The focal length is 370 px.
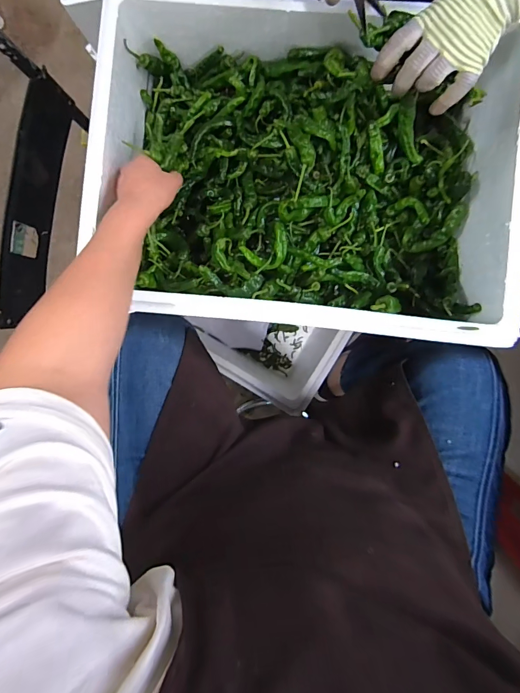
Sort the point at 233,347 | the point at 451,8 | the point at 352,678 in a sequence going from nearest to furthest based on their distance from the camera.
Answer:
the point at 352,678 < the point at 451,8 < the point at 233,347

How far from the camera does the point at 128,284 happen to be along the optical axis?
377 millimetres

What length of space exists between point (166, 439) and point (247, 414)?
0.706 meters

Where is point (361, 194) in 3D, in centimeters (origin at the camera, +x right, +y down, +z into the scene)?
(16.4, -25.5, 57.7)

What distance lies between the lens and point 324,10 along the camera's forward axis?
42.7cm

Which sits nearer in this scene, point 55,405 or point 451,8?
point 55,405

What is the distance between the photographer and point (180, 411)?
20.35 inches

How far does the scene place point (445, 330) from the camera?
490 mm

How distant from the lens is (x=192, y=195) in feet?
2.007

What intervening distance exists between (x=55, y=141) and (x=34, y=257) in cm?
24.8

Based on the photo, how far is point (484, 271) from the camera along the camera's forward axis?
0.523 meters

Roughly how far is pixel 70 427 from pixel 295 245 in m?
0.474

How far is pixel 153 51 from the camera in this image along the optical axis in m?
0.509

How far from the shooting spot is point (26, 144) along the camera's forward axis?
62.4 cm

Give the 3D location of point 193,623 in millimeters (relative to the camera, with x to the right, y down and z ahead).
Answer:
(-37, 144, 218)

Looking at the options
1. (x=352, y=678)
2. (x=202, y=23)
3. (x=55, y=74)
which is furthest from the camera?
(x=55, y=74)

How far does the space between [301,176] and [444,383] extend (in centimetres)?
36.9

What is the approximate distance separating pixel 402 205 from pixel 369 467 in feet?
1.326

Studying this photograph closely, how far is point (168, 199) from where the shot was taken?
1.455ft

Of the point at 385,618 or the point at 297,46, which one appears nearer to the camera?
the point at 385,618

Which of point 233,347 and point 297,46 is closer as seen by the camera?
point 297,46

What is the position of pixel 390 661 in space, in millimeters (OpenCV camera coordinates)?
(70, 168, 231)

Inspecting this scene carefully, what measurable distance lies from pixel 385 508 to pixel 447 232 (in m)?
0.420
